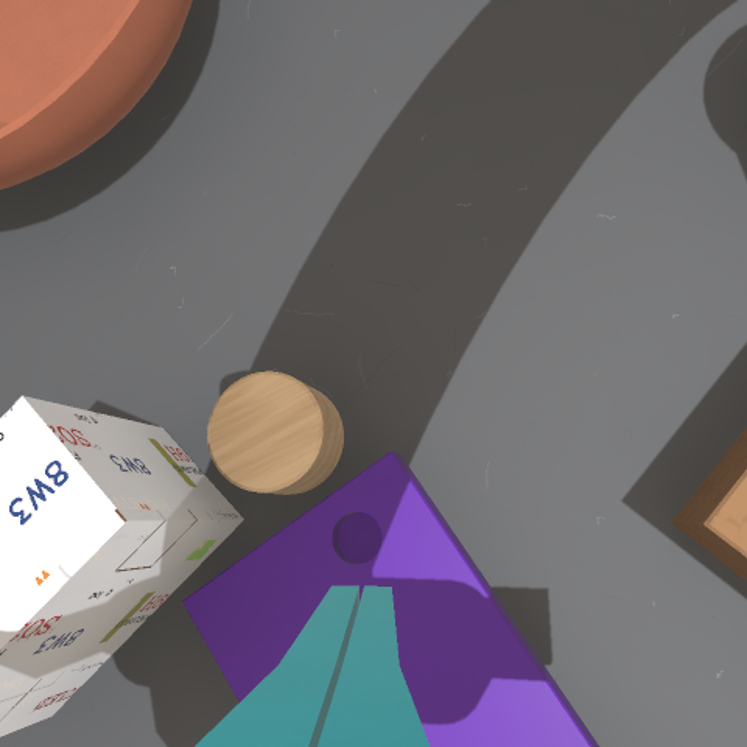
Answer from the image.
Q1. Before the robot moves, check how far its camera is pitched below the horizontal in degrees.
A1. 74 degrees

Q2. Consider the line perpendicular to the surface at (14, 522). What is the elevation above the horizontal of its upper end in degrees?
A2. 90 degrees

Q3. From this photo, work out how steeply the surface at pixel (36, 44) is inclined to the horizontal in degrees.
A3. 0 degrees

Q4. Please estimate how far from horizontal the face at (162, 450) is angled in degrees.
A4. 90 degrees

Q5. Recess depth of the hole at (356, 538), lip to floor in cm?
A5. 0.6 centimetres

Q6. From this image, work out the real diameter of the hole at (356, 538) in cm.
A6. 1.4 centimetres

